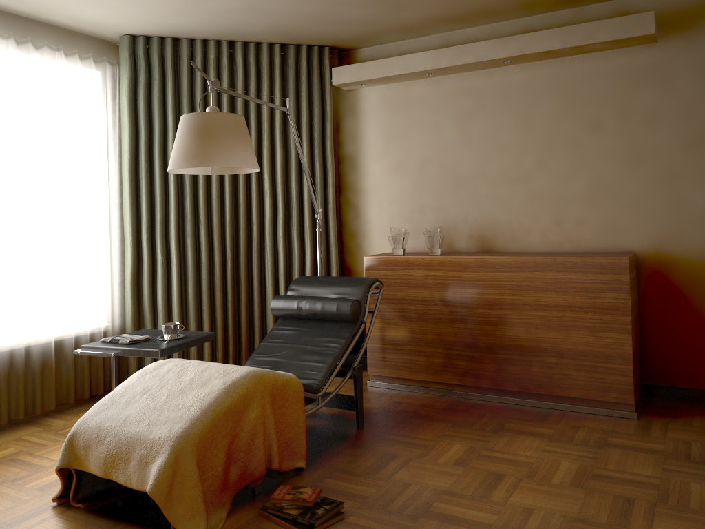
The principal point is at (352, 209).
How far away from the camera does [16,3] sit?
3561 mm

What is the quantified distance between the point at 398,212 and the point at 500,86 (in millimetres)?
1164

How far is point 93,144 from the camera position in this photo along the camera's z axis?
4079 millimetres

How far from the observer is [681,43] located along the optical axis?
3626mm

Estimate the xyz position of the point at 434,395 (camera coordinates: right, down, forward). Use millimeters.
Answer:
(529, 1200, 3940)

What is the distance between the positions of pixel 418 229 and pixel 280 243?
3.35 ft

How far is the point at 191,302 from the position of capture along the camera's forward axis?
426cm

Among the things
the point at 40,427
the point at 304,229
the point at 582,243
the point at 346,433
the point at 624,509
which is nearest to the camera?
the point at 624,509

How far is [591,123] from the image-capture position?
3.88 meters

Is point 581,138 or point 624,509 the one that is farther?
point 581,138

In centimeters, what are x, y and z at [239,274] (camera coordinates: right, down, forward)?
(-83, 47, 445)

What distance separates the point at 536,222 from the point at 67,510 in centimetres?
308

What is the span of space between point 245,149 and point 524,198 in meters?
2.05

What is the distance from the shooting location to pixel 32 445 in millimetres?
3239

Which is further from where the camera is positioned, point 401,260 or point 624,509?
point 401,260

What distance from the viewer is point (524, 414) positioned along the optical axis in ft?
11.5

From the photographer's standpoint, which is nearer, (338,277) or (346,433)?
(346,433)

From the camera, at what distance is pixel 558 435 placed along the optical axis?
10.3ft

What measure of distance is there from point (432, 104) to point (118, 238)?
242 centimetres

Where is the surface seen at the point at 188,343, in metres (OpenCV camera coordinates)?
(-0.89, 0.73, 3.31)

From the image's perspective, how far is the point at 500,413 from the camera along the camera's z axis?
3.53 m

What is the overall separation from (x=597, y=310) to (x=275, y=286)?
2255mm

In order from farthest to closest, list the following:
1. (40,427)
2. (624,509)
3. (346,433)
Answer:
(40,427), (346,433), (624,509)
